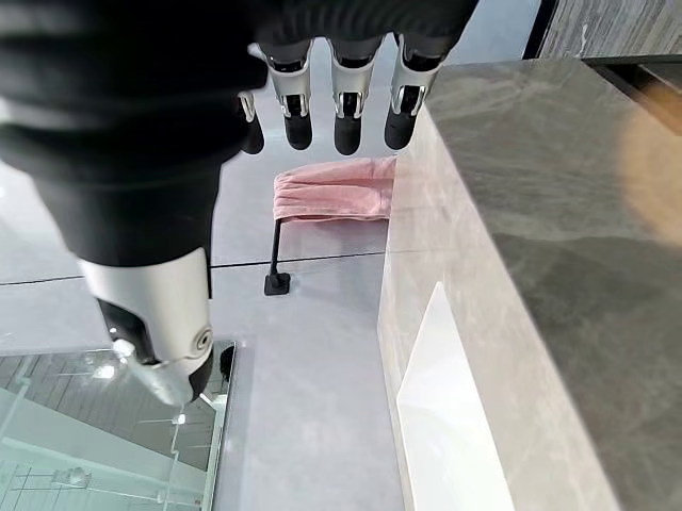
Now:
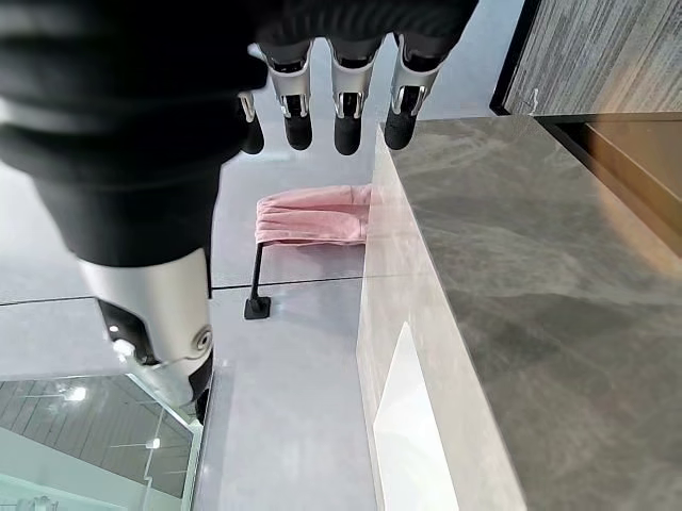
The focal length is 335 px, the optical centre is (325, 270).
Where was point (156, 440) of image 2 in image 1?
[181, 416]
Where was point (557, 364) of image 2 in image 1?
[625, 310]
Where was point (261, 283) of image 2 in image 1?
[280, 260]
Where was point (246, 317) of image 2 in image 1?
[266, 293]
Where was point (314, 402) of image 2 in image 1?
[336, 377]
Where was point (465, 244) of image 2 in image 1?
[511, 187]
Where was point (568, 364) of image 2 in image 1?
[638, 310]
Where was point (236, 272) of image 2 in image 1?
[255, 248]
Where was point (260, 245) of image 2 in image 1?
[278, 221]
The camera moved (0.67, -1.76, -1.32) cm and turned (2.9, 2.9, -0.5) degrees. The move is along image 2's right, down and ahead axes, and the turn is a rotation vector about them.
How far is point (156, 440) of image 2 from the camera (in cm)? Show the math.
Match in image 1: (181, 416)
Lens distortion: small
Corrected for the turn = (181, 416) rotated by (-2.9, -2.9, 0.5) degrees = (155, 439)
Disparity in x = 155 - 156 = -1 px, too small to triangulate
Depth ~ 61.7 cm
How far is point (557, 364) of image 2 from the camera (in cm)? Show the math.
Match in image 1: (625, 310)
Lens distortion: small
Corrected for the turn = (625, 310) rotated by (-2.9, -2.9, 0.5) degrees = (597, 328)
Disparity in x = 597 - 557 = 40 px
Pixels from centre = 597 - 325 = 272 px
Depth = (focal length * move right - pixels from centre * move ahead) / disparity = (335 * 0.67 - 272 * (-1.32)) / 40 = (224.45 - (-359.04)) / 40 = 583.49 / 40 = 14.6 cm
